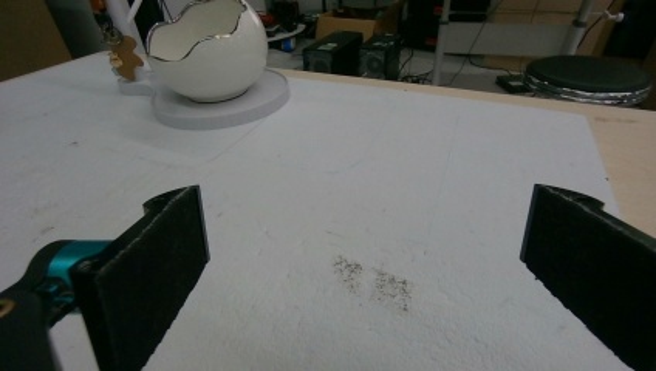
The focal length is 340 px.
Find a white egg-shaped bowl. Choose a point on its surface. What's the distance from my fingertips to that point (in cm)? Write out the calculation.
Where the fingertips would meet: at (354, 204), depth: about 11.2 cm
White egg-shaped bowl: at (208, 47), depth: about 32.9 cm
Forward = object depth - fingertip depth = 32.9 - 11.2 = 21.7 cm
Right of the fingertips: about -12.6 cm
Down from the fingertips: about -14.2 cm
Distance = sqrt(forward^2 + right^2 + down^2) = sqrt(21.7^2 + (-12.6)^2 + (-14.2)^2) = 28.8 cm
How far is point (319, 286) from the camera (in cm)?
20.0
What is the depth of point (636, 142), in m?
0.341
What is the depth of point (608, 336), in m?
0.069
